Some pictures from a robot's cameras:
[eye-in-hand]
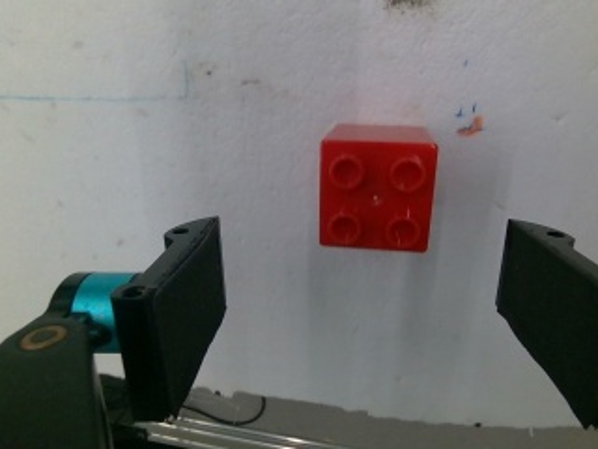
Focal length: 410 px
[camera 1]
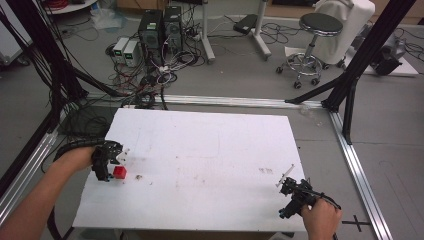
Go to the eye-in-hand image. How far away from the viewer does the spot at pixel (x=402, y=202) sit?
approx. 0.110m
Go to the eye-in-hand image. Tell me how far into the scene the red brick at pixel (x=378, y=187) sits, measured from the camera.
approx. 0.110m
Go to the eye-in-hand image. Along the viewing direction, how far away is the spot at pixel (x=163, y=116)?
approx. 0.158m
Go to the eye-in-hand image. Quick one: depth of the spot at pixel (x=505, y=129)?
approx. 0.136m
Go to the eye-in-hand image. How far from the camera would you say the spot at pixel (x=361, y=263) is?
approx. 0.162m
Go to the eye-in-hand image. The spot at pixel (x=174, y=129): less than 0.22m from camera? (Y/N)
Y
